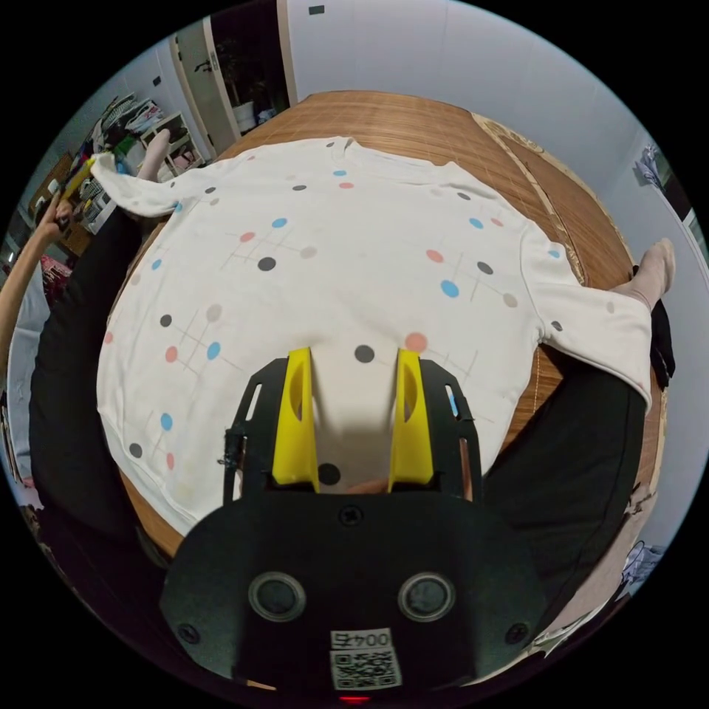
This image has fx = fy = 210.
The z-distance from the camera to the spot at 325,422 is 0.192 m.
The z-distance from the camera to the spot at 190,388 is 0.197 m.
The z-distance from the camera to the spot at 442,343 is 0.209 m.
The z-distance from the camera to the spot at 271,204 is 0.263 m.
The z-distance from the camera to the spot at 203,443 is 0.183 m.
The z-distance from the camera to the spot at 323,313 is 0.217 m.
